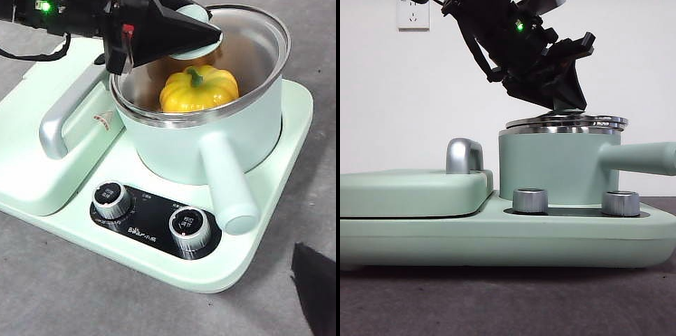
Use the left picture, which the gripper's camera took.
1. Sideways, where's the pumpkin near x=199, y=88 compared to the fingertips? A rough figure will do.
right by 6 centimeters
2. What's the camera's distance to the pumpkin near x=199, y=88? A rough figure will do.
approximately 40 centimeters
